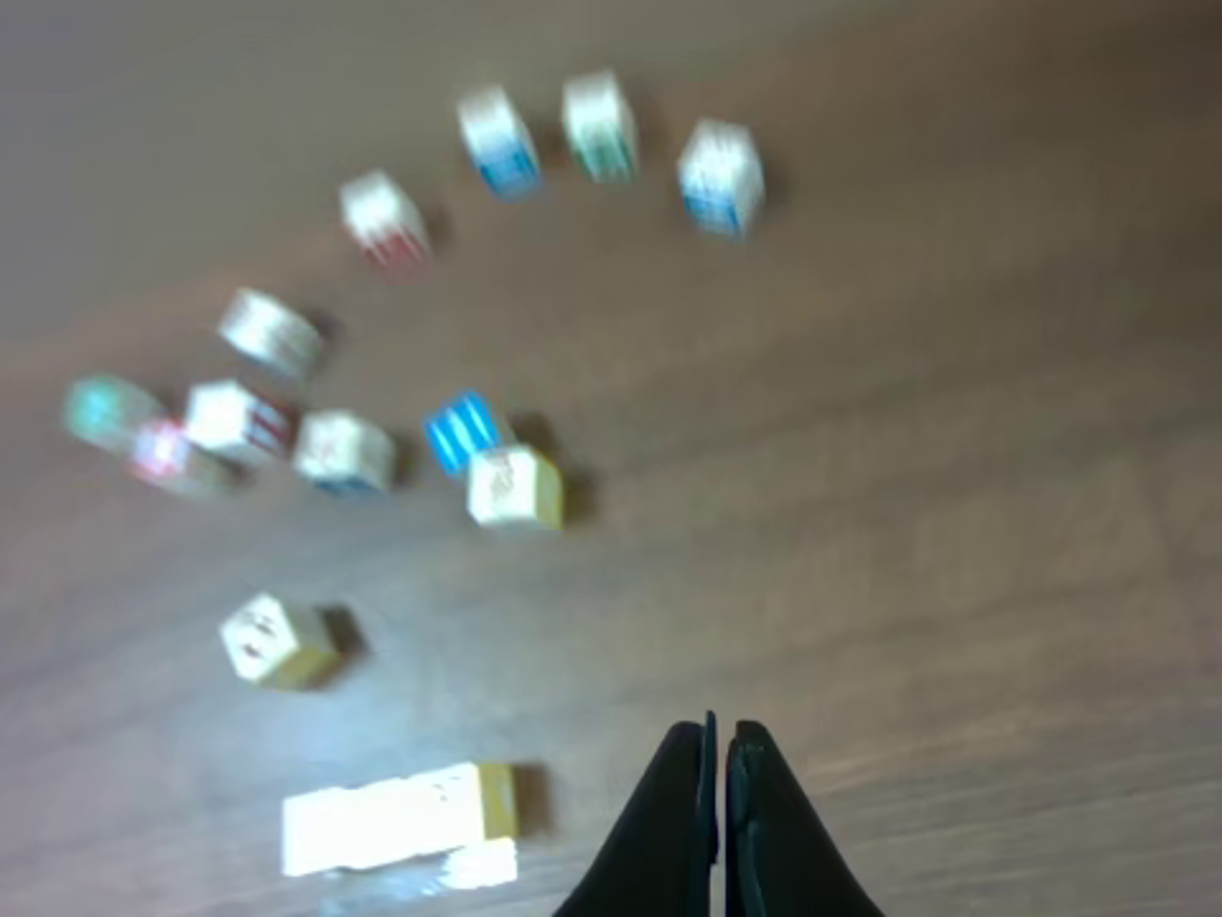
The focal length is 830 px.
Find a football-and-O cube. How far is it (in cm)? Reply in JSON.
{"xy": [344, 447], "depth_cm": 40.9}
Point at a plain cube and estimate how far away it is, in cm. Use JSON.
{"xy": [599, 118], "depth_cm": 44.7}
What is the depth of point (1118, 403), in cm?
34.7
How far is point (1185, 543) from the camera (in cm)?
32.0
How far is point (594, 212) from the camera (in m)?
0.461
